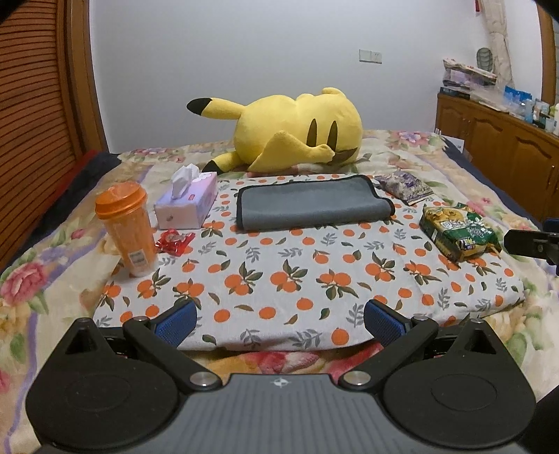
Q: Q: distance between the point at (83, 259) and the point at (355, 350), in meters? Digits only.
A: 0.52
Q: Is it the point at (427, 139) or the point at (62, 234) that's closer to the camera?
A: point at (62, 234)
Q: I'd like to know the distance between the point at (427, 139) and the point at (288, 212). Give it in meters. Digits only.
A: 0.92
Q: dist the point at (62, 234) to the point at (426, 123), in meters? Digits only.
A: 2.29
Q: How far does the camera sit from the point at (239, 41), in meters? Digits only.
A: 1.31
